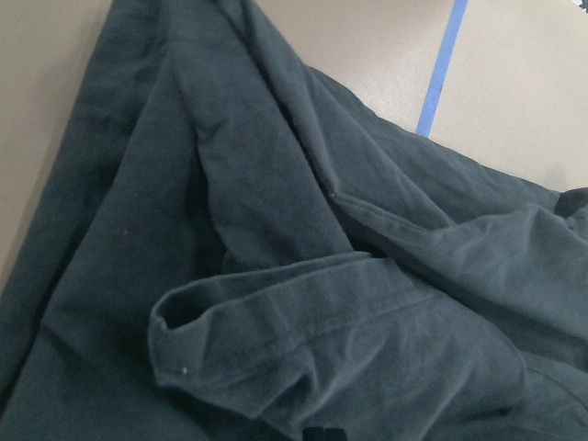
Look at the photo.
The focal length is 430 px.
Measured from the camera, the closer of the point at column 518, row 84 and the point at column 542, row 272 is the point at column 542, row 272.
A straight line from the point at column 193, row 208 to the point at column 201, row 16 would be 0.091 m long.
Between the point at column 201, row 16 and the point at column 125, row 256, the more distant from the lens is the point at column 201, row 16.
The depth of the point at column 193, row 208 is 0.189 m.
